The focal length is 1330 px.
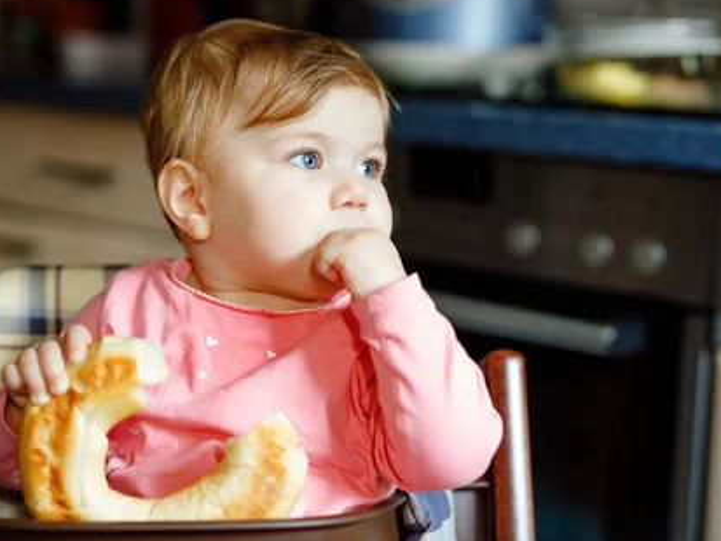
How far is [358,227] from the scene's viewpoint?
32.7 inches

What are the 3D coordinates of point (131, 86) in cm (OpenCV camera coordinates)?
(-36, -29, 210)

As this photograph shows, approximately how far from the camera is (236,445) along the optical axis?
0.72 metres

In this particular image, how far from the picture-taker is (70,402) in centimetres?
75

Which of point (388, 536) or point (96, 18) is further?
point (96, 18)

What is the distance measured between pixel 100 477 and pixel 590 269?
91 centimetres

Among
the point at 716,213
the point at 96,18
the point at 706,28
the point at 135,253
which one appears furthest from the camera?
the point at 96,18

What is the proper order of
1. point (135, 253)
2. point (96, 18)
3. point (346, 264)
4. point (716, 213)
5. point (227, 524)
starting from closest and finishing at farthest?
1. point (227, 524)
2. point (346, 264)
3. point (716, 213)
4. point (135, 253)
5. point (96, 18)

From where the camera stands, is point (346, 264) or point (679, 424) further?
point (679, 424)

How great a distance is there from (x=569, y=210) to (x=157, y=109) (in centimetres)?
77

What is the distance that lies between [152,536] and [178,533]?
0.01 m

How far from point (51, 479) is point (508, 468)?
30 cm

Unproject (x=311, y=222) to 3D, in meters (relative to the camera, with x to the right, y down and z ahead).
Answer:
(-0.03, -0.03, 0.83)

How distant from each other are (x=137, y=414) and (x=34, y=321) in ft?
0.69

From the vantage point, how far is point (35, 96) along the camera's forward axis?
7.40 feet

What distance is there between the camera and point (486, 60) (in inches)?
71.9

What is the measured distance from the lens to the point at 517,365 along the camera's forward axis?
2.85 feet

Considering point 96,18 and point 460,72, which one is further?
point 96,18

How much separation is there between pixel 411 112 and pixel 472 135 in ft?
0.33

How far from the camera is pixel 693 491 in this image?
4.86ft

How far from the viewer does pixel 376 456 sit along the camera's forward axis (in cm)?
81

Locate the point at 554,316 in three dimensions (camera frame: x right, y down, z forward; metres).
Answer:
(0.23, 0.05, 1.56)

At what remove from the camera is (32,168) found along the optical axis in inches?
90.9
